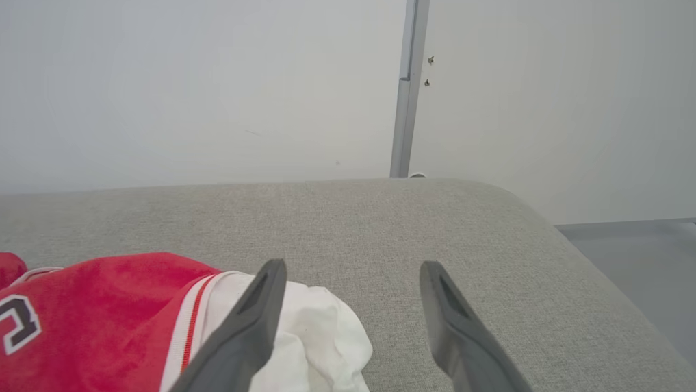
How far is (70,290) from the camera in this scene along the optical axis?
0.594 feet

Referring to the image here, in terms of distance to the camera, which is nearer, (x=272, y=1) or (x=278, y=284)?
(x=278, y=284)

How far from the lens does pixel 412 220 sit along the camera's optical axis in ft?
1.20

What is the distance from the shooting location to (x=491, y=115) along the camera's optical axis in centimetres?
68.3

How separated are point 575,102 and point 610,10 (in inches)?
6.61

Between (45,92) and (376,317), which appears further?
(45,92)

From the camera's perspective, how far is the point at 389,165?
2.085 ft

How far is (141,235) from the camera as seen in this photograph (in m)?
0.32

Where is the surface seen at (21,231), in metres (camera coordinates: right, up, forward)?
(-0.321, -0.034, 0.323)

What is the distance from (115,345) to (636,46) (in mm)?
914

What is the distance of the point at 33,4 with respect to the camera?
431 millimetres

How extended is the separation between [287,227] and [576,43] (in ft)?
2.15

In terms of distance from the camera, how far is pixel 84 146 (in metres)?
0.53

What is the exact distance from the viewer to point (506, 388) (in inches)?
2.52

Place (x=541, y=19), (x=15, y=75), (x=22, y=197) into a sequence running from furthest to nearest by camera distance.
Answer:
1. (x=541, y=19)
2. (x=15, y=75)
3. (x=22, y=197)

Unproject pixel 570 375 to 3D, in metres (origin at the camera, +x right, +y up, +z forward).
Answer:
(0.148, -0.120, 0.218)

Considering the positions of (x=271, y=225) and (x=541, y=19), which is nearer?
(x=271, y=225)

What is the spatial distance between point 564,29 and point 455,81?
0.22 meters

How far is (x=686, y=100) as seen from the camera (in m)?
0.72

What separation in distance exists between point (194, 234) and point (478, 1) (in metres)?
0.57

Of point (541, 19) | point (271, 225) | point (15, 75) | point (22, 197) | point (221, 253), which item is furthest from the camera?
point (541, 19)

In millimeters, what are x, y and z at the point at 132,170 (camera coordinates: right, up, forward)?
(-359, 42, 565)

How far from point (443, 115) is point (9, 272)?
0.65m
